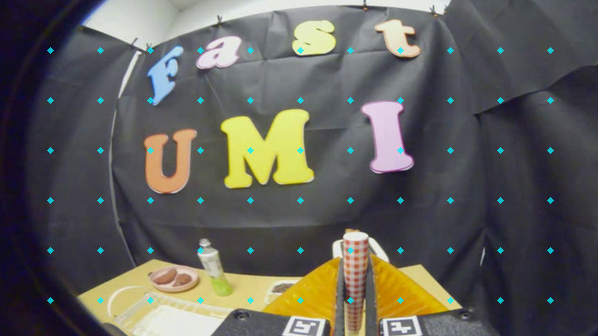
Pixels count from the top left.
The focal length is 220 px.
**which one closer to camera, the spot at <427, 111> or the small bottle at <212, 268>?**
small bottle at <212, 268>

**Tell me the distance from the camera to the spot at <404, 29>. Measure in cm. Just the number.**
77.1

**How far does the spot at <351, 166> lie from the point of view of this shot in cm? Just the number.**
76.6

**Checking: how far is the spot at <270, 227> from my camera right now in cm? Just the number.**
78.6

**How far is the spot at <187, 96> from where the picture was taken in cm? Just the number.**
87.8

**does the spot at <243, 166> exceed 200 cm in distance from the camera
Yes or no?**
No

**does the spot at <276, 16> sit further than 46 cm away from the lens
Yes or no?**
Yes

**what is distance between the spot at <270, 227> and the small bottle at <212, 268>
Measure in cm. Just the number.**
29.7

